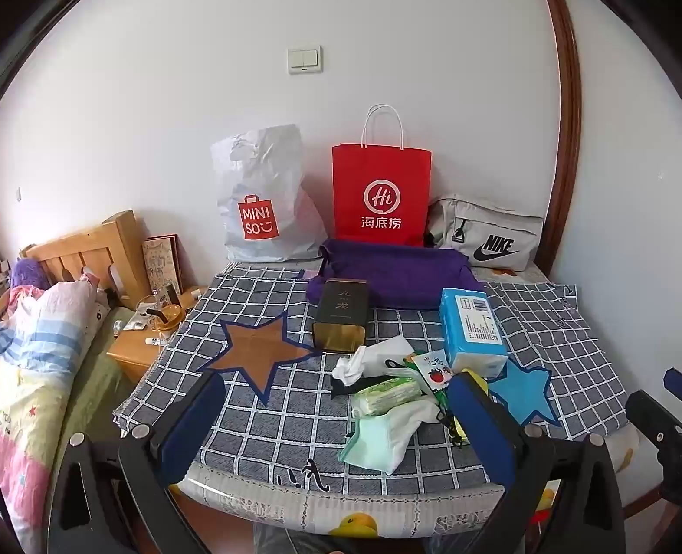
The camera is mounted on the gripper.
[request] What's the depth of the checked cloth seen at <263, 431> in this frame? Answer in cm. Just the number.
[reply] 28.8
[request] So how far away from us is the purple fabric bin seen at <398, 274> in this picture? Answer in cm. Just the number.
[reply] 60.0
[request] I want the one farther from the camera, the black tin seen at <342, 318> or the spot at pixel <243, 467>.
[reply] black tin seen at <342, 318>
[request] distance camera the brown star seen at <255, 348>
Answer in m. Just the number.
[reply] 0.408
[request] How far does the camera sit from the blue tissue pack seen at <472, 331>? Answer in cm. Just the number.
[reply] 36.7
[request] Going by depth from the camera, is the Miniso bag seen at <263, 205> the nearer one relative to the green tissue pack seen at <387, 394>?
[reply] No
